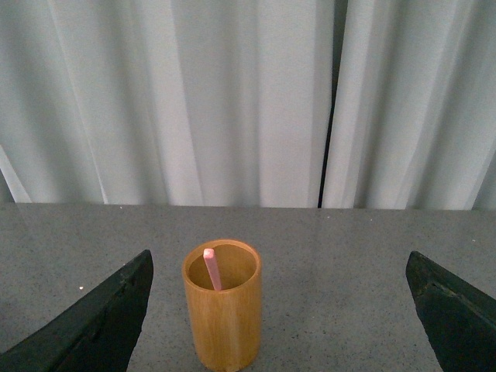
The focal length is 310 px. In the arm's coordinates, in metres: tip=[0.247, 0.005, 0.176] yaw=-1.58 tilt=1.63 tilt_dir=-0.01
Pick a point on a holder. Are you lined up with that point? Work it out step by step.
Holder: pixel (223, 308)
Spot straight below the gripper: below the picture
Error right in the picture ≈ -0.037 m
Error up in the picture ≈ 0.131 m
Picture right, in the arm's axes = (cos(yaw), sin(yaw)) = (cos(-1.58), sin(-1.58)) = (-0.009, -1.000)
Picture up, in the arm's axes = (-sin(yaw), cos(yaw)) = (1.000, -0.009)
Move = error right × picture right + error up × picture up = -0.037 × (-0.009, -1.000) + 0.131 × (1.000, -0.009) = (0.131, 0.036) m
Goal = tip + move = (0.247, 0.005) + (0.131, 0.036) = (0.378, 0.041) m
Length of the move = √(0.131² + 0.036²) = 0.136 m
Lined up (within 0.02 m)? 0.136 ≥ 0.02, so no
